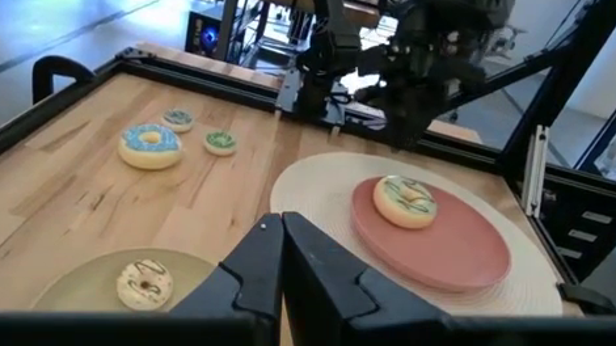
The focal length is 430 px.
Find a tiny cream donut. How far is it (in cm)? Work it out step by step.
Location: (144, 281)
Edges: (117, 285), (172, 285)
Span in pixels = 172 - 117 = 55 px
Physical span: about 4.8 cm
Depth = focal length * physical span / span in pixels = 430 * 4.8 / 55 = 37.5 cm
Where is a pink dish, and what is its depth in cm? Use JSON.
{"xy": [450, 254], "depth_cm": 51.3}
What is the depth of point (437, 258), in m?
0.500
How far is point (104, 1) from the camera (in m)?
4.102
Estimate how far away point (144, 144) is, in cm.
55.8
